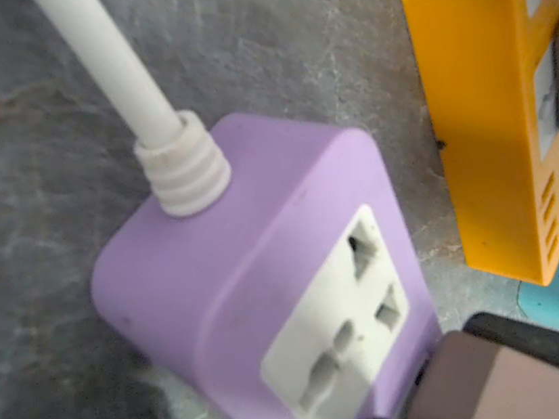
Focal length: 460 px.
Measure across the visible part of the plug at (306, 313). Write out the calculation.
True size ≈ 4.8 cm
Opposite edges: (221, 411), (399, 209)
Apparent size = √((399 − 221)² + (411 − 209)²) = 269 px
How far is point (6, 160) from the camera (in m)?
0.069
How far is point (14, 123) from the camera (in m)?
0.069
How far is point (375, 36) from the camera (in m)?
0.130
